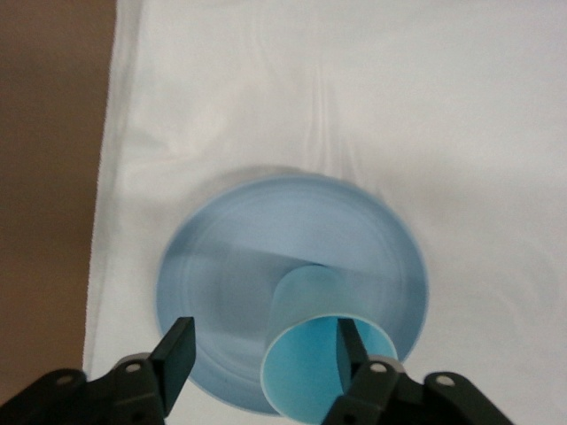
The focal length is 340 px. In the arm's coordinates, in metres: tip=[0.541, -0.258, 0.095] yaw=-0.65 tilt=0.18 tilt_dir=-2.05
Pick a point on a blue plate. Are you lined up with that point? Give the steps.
Blue plate: at (229, 265)
Spot straight below the gripper: (265, 331)
Error right in the picture: about -0.028 m
Error up in the picture: about 0.002 m
Picture right, in the arm's axes = (cos(yaw), sin(yaw)) = (cos(-0.65), sin(-0.65)) = (0.796, -0.605)
Picture up, in the arm's axes = (-sin(yaw), cos(yaw)) = (0.605, 0.796)
Move = error right * picture right + error up * picture up = -0.028 * (0.796, -0.605) + 0.002 * (0.605, 0.796) = (-0.021, 0.019) m
New position = tip + move = (0.541, -0.258) + (-0.021, 0.019) = (0.520, -0.239) m
Length of the move = sqrt((-0.021)^2 + 0.019^2) = 0.028 m
Lined up (within 0.02 m)? 0.028 >= 0.02, so no
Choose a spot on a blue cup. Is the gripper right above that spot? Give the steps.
Blue cup: at (323, 350)
Spot straight below the gripper: (265, 331)
Error right in the picture: about 0.035 m
Error up in the picture: about -0.043 m
Picture right, in the arm's axes = (cos(yaw), sin(yaw)) = (cos(-0.65), sin(-0.65)) = (0.796, -0.605)
Picture up, in the arm's axes = (-sin(yaw), cos(yaw)) = (0.605, 0.796)
Move = error right * picture right + error up * picture up = 0.035 * (0.796, -0.605) + (-0.043) * (0.605, 0.796) = (0.002, -0.055) m
New position = tip + move = (0.541, -0.258) + (0.002, -0.055) = (0.543, -0.313) m
Length of the move = sqrt(0.002^2 + (-0.055)^2) = 0.055 m
Lined up (within 0.02 m)? 0.055 >= 0.02, so no
